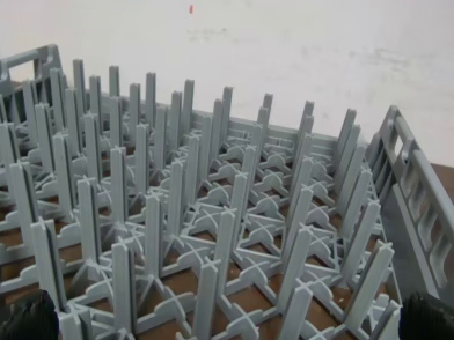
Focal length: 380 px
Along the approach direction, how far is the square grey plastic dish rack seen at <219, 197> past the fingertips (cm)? About 28.7 cm
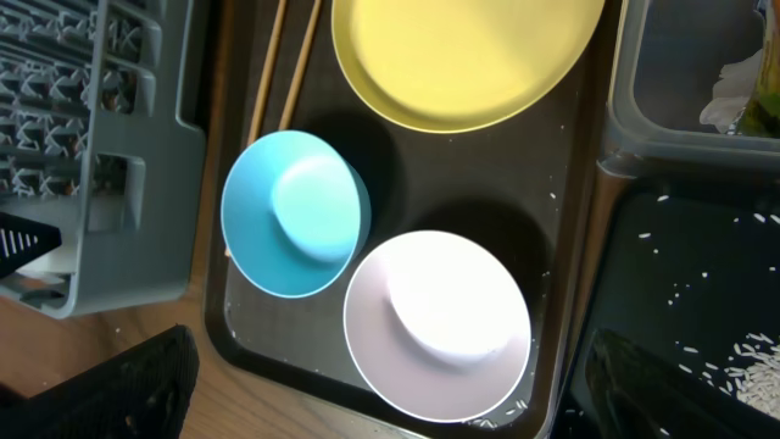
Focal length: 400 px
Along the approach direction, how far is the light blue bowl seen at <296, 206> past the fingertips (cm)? About 23.4 cm
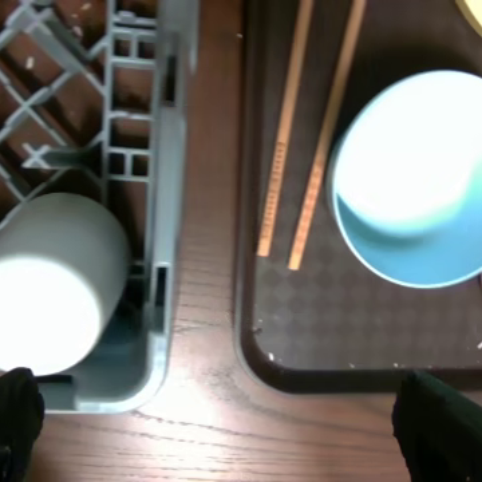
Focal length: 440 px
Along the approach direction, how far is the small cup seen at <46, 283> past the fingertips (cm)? About 7.8 cm
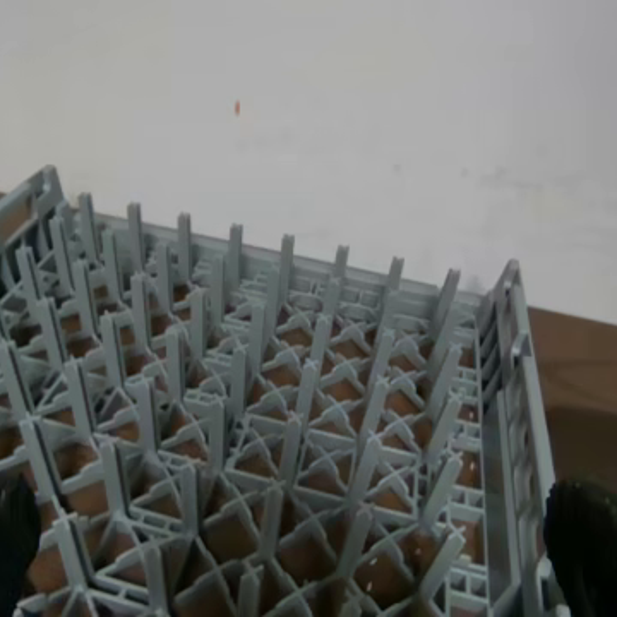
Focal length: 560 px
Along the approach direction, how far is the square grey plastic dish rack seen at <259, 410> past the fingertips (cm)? About 30.9 cm
